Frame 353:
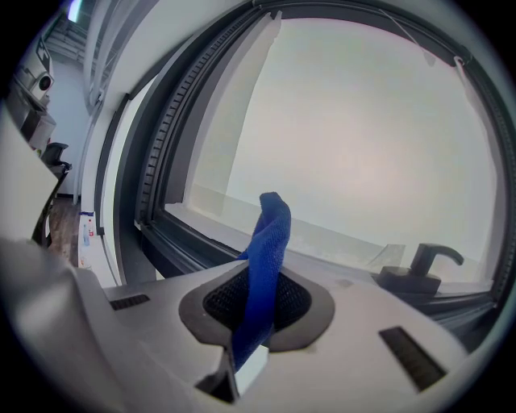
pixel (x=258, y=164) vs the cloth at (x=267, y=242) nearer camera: The cloth at (x=267, y=242).
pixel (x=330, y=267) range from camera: 128 mm.
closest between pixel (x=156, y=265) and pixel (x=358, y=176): Pixel (x=358, y=176).
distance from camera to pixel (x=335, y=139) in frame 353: 140 mm.
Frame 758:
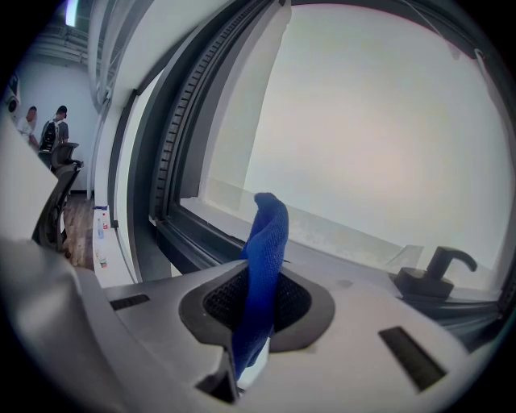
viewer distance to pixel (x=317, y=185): 144 mm.
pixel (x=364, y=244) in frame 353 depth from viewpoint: 123 mm.
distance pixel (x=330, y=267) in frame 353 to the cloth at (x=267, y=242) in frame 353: 105 mm.
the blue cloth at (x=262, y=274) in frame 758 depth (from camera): 83 mm.
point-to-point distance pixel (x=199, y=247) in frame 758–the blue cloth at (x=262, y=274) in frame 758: 89 mm.
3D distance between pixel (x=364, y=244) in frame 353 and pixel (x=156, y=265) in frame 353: 315 mm.
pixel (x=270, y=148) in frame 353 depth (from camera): 171 mm.
